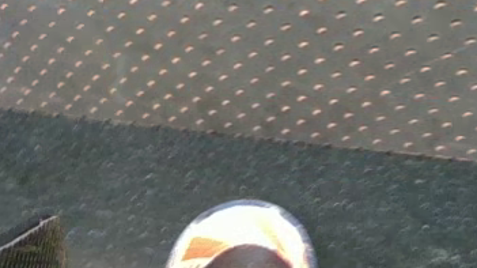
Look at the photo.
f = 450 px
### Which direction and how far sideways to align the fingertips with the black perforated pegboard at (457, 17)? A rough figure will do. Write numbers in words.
right: one hundred sixteen millimetres

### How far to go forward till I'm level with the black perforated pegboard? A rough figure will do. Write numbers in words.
two hundred seven millimetres

